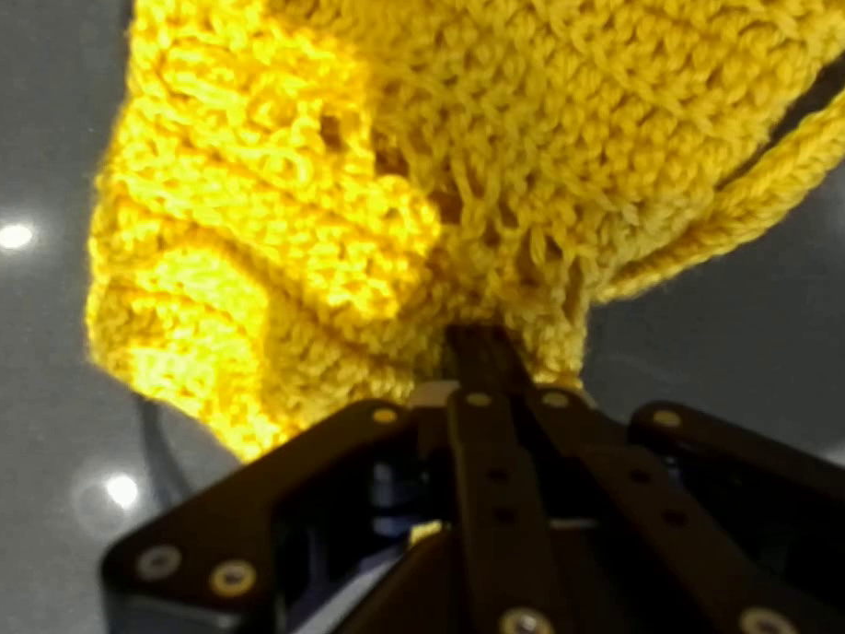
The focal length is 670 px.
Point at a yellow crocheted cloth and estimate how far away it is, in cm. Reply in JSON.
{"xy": [426, 148], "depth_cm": 15.5}
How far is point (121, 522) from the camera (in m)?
0.241
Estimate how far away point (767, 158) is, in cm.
15.5
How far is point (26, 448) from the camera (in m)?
0.243
